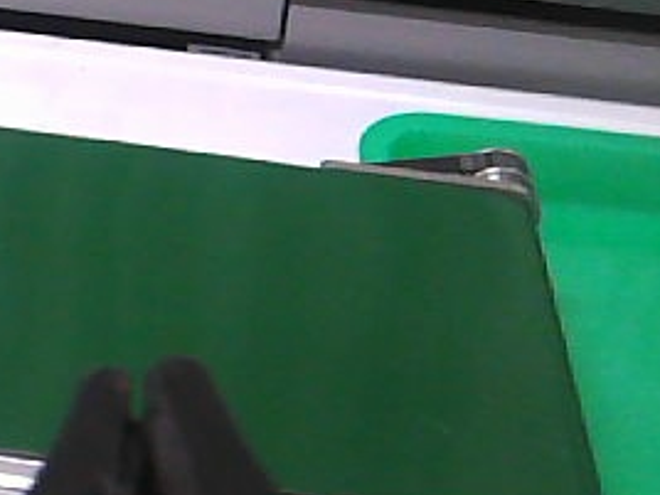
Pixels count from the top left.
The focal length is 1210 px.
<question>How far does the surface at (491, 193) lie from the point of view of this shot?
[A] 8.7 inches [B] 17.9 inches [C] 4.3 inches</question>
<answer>[B]</answer>
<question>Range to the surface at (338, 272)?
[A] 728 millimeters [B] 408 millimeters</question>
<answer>[B]</answer>
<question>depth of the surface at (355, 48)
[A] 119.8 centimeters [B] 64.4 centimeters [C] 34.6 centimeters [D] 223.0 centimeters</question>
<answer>[B]</answer>
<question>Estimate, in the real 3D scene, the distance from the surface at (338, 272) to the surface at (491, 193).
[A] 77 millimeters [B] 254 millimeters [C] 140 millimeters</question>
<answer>[A]</answer>
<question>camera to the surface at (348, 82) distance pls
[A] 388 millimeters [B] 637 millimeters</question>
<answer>[B]</answer>
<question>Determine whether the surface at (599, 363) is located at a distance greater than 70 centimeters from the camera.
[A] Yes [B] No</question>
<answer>[B]</answer>
